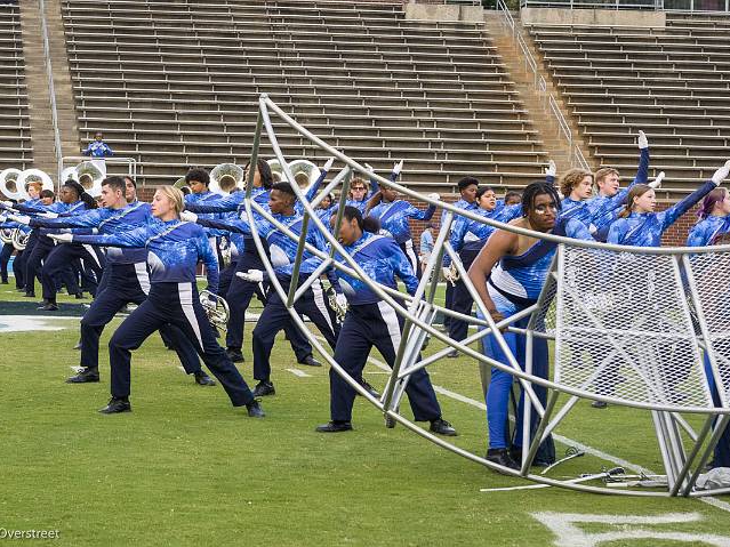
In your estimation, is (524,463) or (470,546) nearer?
(470,546)

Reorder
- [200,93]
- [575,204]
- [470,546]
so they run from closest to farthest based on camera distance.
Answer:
1. [470,546]
2. [575,204]
3. [200,93]

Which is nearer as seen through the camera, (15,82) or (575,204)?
(575,204)

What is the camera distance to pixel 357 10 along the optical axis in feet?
188

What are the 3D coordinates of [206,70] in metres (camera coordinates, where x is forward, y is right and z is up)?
(52.05, -3.33, 4.27)

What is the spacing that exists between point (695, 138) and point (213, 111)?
9.86 m

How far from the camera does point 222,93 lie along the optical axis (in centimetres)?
5061

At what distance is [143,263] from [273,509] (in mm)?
7592

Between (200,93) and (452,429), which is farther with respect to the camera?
(200,93)

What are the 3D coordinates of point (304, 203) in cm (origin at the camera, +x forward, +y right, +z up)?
(1016, -25, 29)

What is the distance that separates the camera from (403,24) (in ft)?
185

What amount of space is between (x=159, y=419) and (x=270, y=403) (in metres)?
1.62

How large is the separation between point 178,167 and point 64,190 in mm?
21226

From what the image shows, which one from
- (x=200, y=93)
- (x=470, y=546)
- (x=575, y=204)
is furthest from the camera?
(x=200, y=93)

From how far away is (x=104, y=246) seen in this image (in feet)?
49.6

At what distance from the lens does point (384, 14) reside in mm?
57265

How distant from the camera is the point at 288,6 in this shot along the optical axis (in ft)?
186

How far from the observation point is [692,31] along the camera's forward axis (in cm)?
5713

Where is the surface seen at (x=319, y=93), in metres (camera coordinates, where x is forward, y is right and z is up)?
(51.72, -0.95, 3.76)

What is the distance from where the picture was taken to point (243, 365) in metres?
20.2

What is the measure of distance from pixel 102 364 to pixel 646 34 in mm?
38268

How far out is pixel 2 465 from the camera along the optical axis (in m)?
11.6

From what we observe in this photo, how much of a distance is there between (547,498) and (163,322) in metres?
4.79
